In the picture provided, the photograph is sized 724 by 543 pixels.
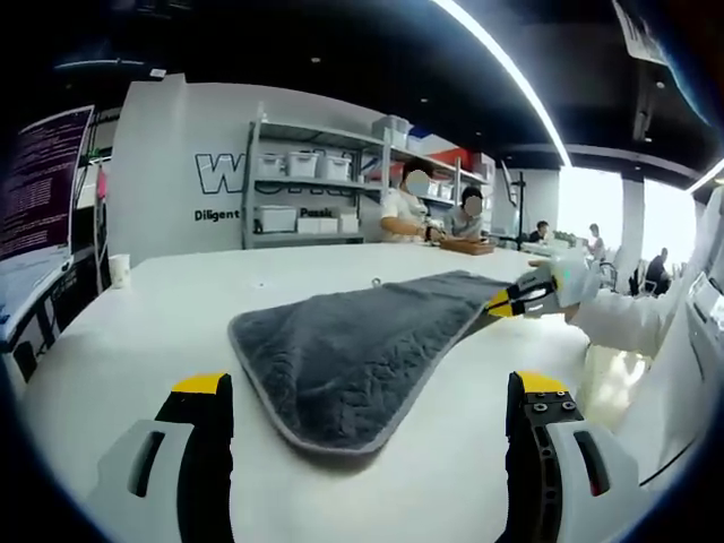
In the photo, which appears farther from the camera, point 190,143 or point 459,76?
point 459,76

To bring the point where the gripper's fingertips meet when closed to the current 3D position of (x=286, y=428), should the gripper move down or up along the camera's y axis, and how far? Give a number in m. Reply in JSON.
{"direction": "down", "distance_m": 0.076}

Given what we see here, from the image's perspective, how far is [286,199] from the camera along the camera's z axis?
269.5cm

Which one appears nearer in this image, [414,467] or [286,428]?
[414,467]

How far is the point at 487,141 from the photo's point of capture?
414.7 centimetres

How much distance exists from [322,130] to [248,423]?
2.601m

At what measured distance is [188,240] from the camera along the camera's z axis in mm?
2064

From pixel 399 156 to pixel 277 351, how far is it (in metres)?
3.322

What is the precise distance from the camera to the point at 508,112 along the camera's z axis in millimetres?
2838

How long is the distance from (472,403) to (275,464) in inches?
7.56

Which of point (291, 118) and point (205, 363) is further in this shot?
point (291, 118)

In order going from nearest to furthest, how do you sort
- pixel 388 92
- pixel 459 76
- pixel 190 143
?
pixel 190 143
pixel 459 76
pixel 388 92

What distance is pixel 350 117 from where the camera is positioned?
290.2 cm

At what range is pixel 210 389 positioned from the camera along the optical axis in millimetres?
82

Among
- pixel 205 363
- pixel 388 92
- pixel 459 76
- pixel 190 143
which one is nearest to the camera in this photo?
pixel 205 363

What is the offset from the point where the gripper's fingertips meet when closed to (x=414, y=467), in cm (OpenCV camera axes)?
(3.8, 9.7, 0.8)

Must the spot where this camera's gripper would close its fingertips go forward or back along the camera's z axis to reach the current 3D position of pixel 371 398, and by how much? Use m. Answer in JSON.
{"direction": "forward", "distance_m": 0.080}

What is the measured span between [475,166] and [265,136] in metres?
4.528

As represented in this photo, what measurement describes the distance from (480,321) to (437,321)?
0.098 metres

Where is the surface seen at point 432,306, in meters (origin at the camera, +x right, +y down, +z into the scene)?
(0.126, 0.067, 0.446)

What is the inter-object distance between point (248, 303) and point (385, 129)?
2784 mm

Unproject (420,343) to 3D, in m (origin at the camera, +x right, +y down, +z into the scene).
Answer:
(0.072, 0.098, 0.311)

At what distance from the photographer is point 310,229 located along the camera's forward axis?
2.487m

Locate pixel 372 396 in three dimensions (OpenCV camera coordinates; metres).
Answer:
(0.005, 0.120, 0.207)

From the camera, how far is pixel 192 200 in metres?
2.008

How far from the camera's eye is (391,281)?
25.56 inches

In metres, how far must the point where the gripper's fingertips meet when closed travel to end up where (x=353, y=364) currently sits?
0.143
